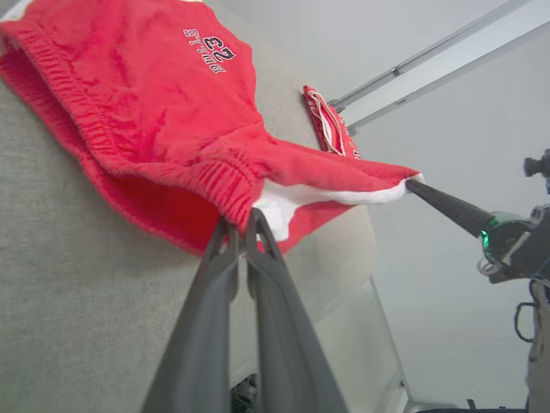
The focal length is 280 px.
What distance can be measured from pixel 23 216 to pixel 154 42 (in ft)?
0.600

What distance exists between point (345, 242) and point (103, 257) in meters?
0.360

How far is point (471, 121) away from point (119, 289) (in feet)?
3.727

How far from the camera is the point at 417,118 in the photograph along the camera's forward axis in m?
1.037

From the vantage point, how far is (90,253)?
0.160 meters

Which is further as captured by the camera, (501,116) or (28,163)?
(501,116)

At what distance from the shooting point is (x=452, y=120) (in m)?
0.983

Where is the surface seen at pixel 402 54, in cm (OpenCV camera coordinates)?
(47.2, -56.3, 105.0)

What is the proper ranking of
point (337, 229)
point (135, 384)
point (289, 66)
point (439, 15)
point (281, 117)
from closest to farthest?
1. point (135, 384)
2. point (281, 117)
3. point (337, 229)
4. point (289, 66)
5. point (439, 15)

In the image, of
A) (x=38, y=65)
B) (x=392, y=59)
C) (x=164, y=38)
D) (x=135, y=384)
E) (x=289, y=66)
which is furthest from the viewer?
(x=392, y=59)

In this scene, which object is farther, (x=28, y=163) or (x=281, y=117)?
(x=281, y=117)

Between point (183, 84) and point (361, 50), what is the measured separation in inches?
37.44

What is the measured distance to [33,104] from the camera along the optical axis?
0.149 metres

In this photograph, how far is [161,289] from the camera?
0.630ft

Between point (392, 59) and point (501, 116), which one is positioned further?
point (392, 59)

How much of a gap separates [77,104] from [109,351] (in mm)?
148

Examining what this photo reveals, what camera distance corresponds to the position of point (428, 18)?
3.001ft

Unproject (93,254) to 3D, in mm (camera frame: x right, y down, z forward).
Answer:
(-111, 30, 162)

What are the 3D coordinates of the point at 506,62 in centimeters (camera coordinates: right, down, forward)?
(70.5, -44.0, 87.0)

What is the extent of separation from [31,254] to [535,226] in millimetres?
361

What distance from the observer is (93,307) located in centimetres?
15.6

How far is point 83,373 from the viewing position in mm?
143

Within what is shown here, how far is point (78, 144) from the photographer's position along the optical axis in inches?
6.18
